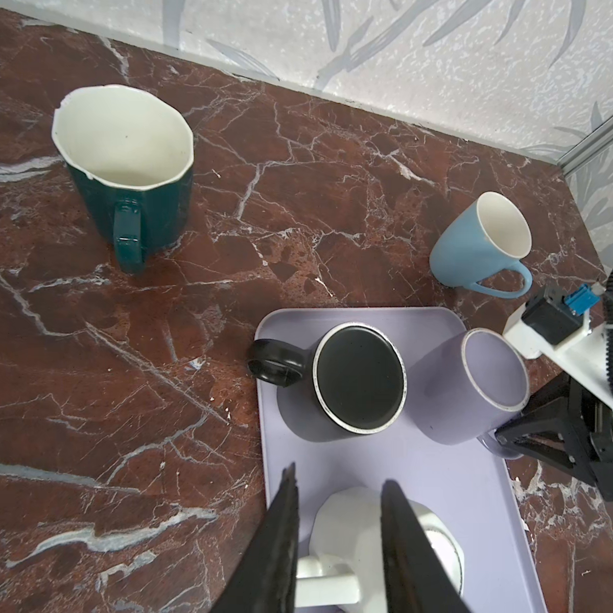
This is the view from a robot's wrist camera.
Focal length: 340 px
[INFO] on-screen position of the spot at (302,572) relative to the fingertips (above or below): below
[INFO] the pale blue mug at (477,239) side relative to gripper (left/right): right
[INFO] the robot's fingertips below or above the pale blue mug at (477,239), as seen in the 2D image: below
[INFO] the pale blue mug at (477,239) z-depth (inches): 15.3
